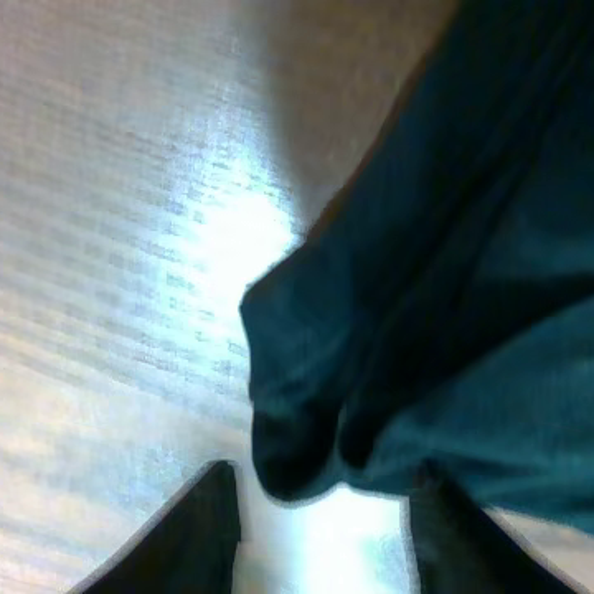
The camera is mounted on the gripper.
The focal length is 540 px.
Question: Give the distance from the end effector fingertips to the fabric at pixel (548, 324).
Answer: Approx. 2.5 inches.

